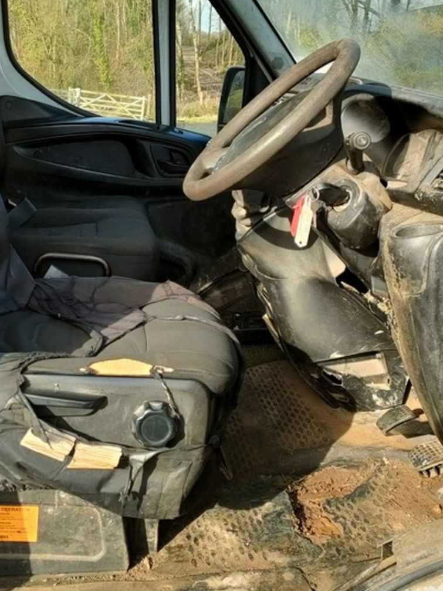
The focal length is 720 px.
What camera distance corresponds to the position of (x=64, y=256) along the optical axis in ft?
6.51

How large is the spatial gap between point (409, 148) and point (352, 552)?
2.56 feet

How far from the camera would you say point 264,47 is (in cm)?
281

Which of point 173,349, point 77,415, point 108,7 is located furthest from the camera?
point 108,7

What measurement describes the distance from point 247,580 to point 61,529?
0.33 m

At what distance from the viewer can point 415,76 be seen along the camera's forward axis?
1533 mm

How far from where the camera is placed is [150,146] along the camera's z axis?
3.12 m

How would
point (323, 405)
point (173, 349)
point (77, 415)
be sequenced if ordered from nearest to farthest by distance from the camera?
point (77, 415), point (173, 349), point (323, 405)

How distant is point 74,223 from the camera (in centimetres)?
256

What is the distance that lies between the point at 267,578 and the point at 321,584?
3.7 inches

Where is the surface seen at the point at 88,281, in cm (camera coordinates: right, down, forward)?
(-33, -4, 178)

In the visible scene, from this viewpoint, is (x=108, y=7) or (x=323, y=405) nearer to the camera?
(x=323, y=405)

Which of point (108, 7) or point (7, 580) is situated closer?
point (7, 580)

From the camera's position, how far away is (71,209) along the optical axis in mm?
2695

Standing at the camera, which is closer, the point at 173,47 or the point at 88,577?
the point at 88,577

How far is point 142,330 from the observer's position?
1.48 meters

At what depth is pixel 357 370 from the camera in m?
1.63

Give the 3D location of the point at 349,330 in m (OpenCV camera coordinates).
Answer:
(0.28, 0.07, 1.60)

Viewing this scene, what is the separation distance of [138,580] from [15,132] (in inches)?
88.4

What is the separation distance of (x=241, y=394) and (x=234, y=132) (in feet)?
2.37

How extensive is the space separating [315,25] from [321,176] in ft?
2.57

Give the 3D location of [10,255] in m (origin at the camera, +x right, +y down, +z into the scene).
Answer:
(-0.50, -0.10, 1.66)

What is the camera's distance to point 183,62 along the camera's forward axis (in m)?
3.15
